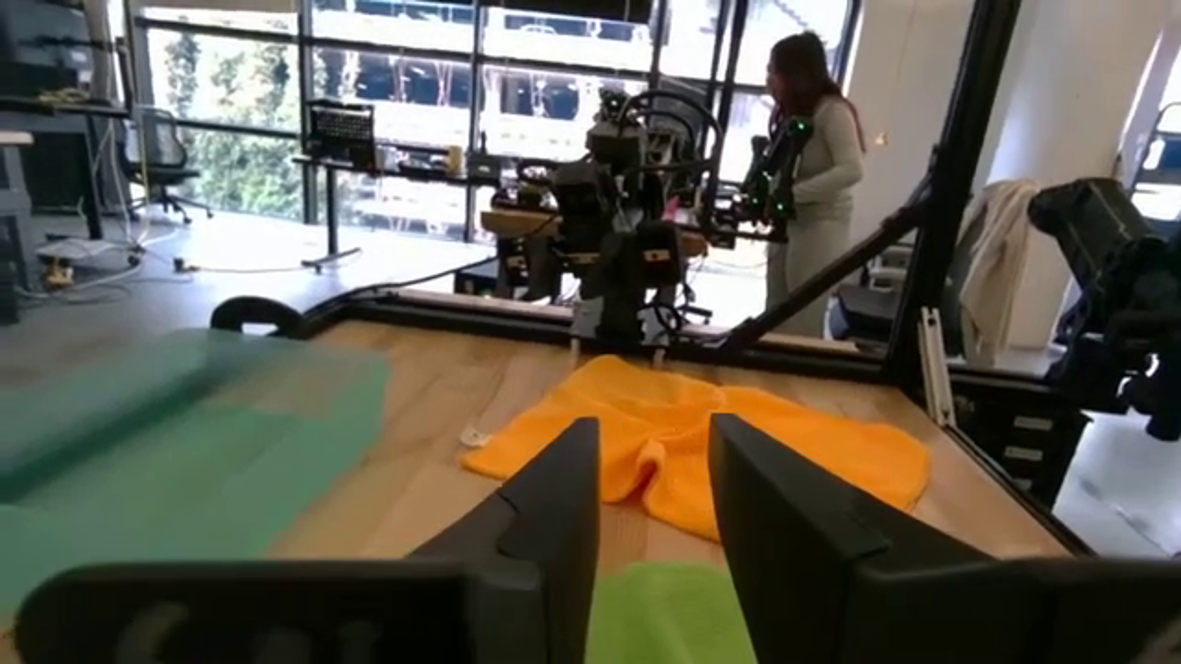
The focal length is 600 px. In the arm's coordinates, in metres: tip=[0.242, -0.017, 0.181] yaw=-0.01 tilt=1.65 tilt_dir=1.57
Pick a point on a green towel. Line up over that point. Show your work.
Green towel: at (667, 615)
Where the gripper would land: below the picture
Error right in the picture ≈ 0.051 m
Error up in the picture ≈ 0.173 m
Picture right, in the arm's axes = (cos(yaw), sin(yaw)) = (cos(-0.01), sin(-0.01)) = (1.000, -0.010)
Picture up, in the arm's axes = (-sin(yaw), cos(yaw)) = (0.010, 1.000)
Move = error right × picture right + error up × picture up = 0.051 × (1.000, -0.010) + 0.173 × (0.010, 1.000) = (0.053, 0.172) m
Target = tip + move = (0.242, -0.017) + (0.053, 0.172) = (0.295, 0.155) m
Length of the move = √(0.053² + 0.172²) = 0.180 m
Lined up before moving (within 0.02 m)? 0.180 ≥ 0.02, so no
